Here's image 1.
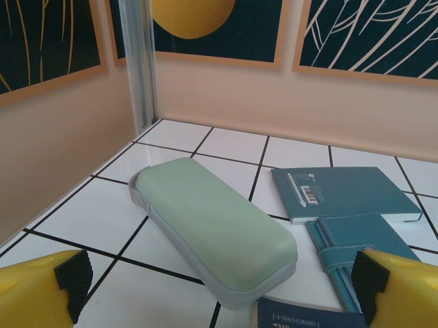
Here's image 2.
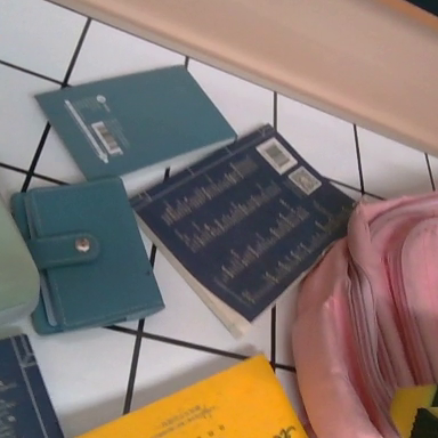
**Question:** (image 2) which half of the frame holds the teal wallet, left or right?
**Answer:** Left.

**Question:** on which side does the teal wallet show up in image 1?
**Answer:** Right.

